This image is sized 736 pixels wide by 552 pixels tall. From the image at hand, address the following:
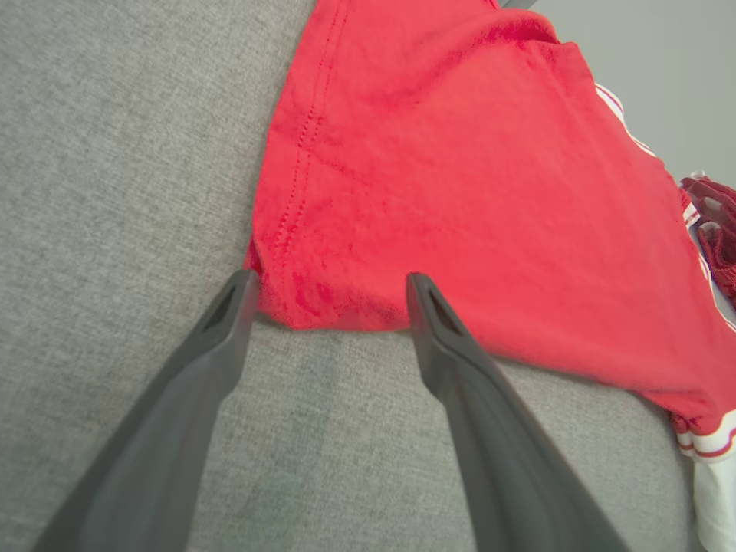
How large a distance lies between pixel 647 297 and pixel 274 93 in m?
0.230

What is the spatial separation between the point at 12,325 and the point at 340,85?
0.127 m

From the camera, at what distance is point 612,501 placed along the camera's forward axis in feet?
0.590

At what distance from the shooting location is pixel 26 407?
2.84 inches

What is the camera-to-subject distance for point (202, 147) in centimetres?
10.6

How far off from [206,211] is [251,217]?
1.3 cm

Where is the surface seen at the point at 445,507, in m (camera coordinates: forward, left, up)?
(0.128, -0.025, -0.076)

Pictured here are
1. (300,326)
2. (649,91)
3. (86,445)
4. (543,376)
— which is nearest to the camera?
(86,445)

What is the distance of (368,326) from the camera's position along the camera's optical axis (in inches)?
4.77

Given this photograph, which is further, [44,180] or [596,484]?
[596,484]

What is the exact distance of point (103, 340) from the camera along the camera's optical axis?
83 mm

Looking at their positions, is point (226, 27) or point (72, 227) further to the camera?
point (226, 27)

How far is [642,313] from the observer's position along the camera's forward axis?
0.223 meters

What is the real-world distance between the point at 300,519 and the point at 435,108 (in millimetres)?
169

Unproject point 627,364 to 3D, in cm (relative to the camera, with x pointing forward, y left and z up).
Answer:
(19.2, -12.2, -4.2)

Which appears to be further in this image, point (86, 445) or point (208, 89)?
point (208, 89)

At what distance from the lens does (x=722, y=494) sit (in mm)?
205

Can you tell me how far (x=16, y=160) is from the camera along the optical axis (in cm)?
7.7

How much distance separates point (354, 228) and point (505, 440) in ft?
0.259

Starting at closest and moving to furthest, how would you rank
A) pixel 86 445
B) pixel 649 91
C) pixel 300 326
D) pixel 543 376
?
pixel 86 445 < pixel 300 326 < pixel 543 376 < pixel 649 91

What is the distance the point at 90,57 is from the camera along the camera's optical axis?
9.2 centimetres

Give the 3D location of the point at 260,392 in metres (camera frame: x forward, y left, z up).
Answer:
(0.102, 0.030, -0.032)

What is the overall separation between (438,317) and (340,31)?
12.8cm
